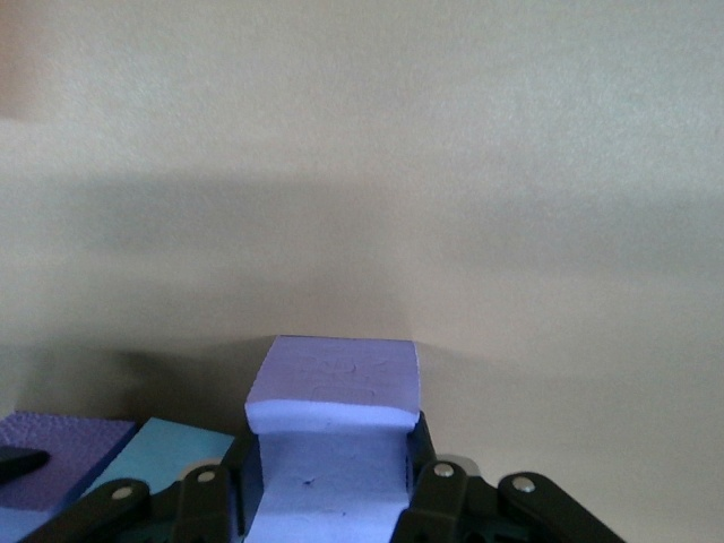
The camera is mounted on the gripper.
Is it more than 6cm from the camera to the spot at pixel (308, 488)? yes
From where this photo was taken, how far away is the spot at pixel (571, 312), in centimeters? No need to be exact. I'd estimate 19cm.
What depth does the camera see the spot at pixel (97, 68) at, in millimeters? 169mm or so.
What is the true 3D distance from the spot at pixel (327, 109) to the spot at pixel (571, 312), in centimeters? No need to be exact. About 13cm apart.
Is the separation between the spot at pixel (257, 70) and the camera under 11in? yes
